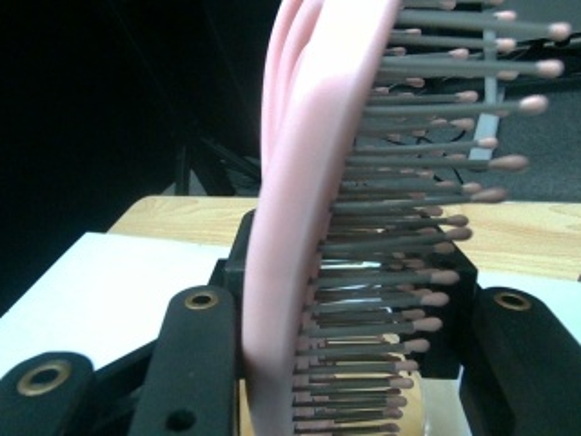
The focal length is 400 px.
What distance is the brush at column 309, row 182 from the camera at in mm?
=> 55mm.
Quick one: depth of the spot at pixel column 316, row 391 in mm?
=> 80mm.
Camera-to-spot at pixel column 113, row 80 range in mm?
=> 1279mm.
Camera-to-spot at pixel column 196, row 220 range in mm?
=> 475mm.
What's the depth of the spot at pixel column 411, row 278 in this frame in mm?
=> 73mm.
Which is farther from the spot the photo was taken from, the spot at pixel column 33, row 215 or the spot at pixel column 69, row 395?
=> The spot at pixel column 33, row 215.
